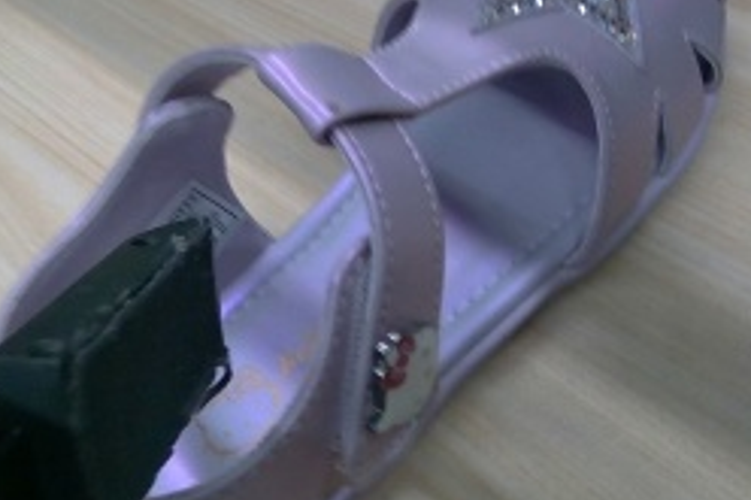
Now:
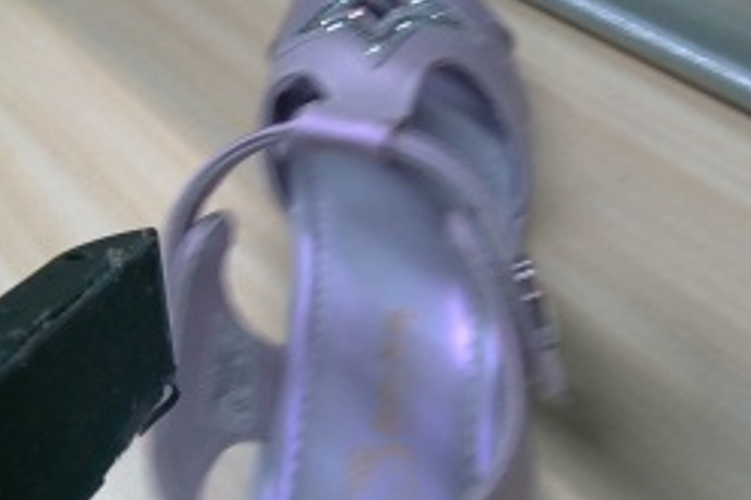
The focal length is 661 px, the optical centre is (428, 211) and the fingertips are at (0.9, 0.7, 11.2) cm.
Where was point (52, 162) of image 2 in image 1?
[78, 184]
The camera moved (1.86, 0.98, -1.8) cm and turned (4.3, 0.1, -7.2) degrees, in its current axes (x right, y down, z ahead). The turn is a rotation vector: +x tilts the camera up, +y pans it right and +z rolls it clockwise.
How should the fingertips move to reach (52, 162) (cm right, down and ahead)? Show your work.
Match in image 1: (78, 184)
Lens distortion: small
With the camera's turn undone = (78, 184) rotated by (-4.3, -0.1, 7.2) degrees = (81, 190)
Disparity in x = 81 − 52 = 29 px
Pixels from centre = 81 − 428 = -347 px
Depth = (focal length × move right − pixels from centre × move ahead) / disparity = (661 × 1.86 − (-347) × (-1.8)) / 29 = (1229.46 − 624.6) / 29 = 604.86 / 29 = 20.9 cm
Right of the camera = (x − centre x) × depth / focal length = (52 − 428) × 20.9 / 661 = -11.9 cm
Down from the camera = (y − centre y) × depth / focal length = (162 − 211) × 20.9 / 661 = -1.5 cm
From the fingertips = (right, down, depth) − fingertips = (-11.9, -1.5, 20.9) − (0.9, 0.7, 11.2) = (-12.8, -2.2, 9.7) cm
Is that point where the fingertips would close? no
